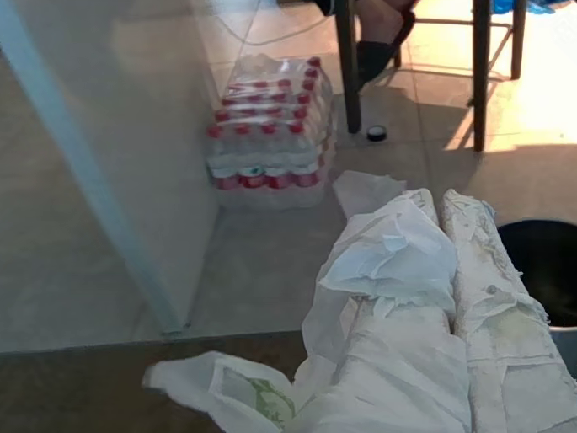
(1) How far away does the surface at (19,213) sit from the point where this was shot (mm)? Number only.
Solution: 1494
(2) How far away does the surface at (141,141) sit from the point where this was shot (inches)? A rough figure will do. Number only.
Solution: 39
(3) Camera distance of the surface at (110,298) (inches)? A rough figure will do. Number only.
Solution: 47
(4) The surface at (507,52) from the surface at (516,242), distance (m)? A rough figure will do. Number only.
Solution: 1.25
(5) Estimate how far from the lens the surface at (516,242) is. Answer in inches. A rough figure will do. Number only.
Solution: 28
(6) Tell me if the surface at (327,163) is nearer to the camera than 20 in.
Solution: no
